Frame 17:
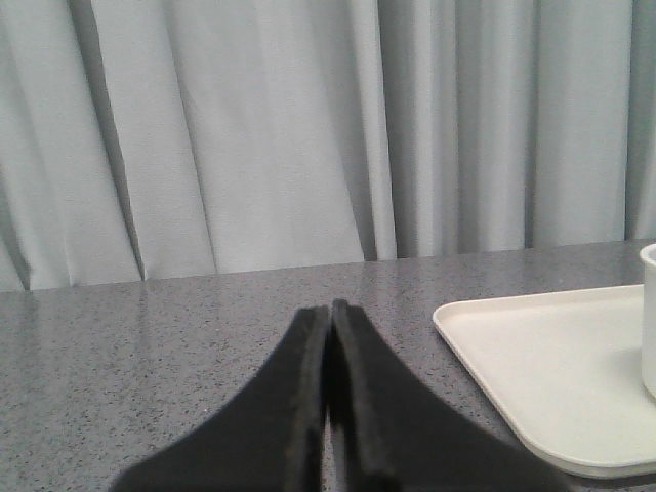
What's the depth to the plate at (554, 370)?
348 millimeters
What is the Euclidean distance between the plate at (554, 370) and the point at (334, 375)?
295 millimeters
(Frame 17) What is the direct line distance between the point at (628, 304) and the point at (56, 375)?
481 millimeters
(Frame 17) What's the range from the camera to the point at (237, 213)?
631 millimeters
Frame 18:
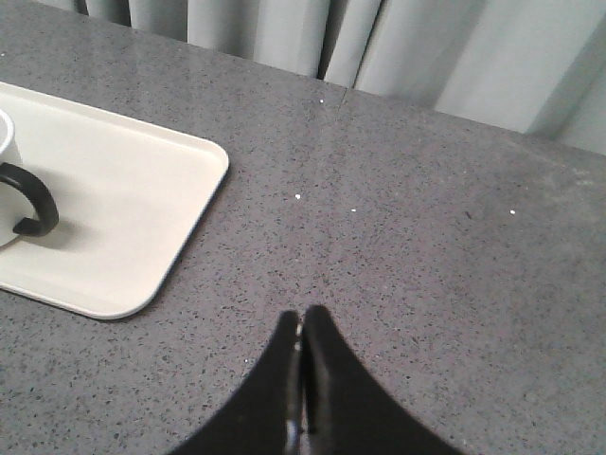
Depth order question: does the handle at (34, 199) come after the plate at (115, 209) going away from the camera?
No
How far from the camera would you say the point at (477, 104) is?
635 millimeters
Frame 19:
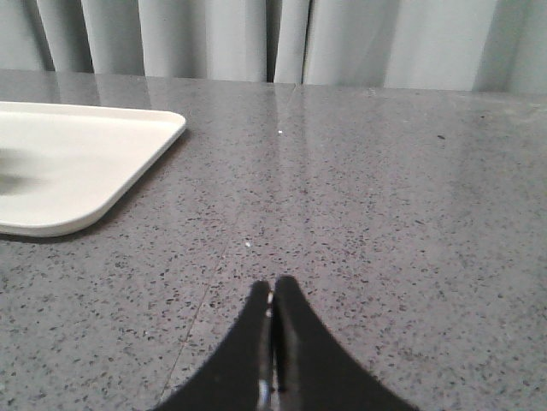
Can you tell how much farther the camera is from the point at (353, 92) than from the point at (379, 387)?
497 millimeters
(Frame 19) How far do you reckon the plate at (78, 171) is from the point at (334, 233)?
214 millimeters
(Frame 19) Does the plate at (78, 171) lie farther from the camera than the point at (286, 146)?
No
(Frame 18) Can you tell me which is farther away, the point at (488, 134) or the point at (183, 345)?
The point at (488, 134)
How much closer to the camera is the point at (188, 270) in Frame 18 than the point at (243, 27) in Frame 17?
199 millimeters
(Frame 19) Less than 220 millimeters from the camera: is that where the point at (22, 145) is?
No
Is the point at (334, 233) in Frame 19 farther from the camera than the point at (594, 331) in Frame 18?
No
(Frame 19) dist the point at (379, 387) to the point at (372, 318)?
150 millimeters
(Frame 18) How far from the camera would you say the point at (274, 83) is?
607 millimeters
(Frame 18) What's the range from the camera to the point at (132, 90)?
548 millimeters
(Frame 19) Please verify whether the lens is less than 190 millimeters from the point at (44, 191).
No
